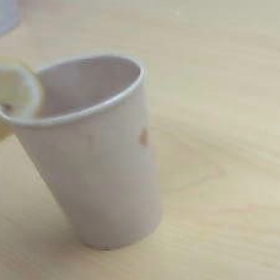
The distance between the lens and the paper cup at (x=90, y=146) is 285 millimeters.
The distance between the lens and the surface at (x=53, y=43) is 659 millimeters.
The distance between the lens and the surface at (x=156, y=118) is 456 millimeters.
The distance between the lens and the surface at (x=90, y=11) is 732 millimeters.
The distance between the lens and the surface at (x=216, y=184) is 358 millimeters.
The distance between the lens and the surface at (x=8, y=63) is 293 millimeters.
